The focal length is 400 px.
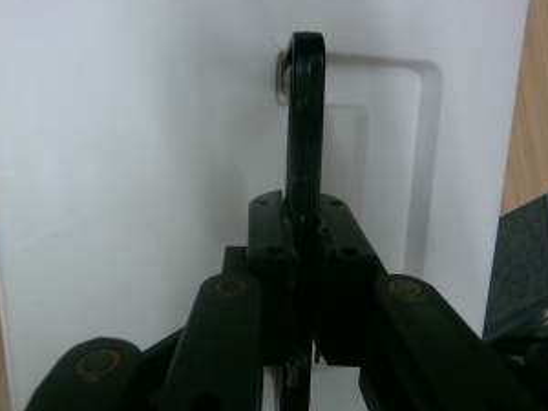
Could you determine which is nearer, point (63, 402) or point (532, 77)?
point (63, 402)

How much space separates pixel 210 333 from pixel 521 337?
1422 millimetres

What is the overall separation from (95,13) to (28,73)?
5.0 centimetres

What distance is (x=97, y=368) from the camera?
0.189 ft

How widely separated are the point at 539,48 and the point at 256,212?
1.093ft

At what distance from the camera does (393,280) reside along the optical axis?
0.258ft

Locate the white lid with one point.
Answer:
(143, 172)

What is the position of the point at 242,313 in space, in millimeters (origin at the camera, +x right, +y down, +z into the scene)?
(-6, 18, 67)

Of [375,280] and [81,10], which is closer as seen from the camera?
[375,280]

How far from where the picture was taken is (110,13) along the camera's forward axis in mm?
207

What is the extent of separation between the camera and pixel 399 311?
0.069 m

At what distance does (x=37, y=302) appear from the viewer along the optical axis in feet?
0.755

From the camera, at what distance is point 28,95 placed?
0.691 ft

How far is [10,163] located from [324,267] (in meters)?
0.209

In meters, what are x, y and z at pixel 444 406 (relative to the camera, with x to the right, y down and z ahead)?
(0.021, 0.025, 0.050)

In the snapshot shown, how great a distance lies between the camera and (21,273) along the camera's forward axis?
226 millimetres

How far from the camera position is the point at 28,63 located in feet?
0.682

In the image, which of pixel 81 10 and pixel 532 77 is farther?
pixel 532 77
